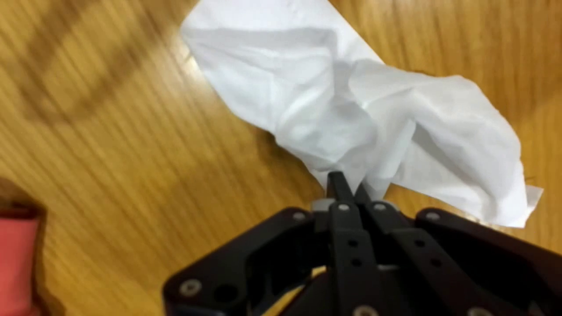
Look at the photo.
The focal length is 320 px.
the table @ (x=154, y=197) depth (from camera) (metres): 0.19
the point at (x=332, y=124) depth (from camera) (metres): 0.16
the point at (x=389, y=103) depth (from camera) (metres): 0.16
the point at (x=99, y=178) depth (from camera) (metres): 0.19
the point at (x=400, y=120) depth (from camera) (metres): 0.16
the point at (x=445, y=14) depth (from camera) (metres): 0.15
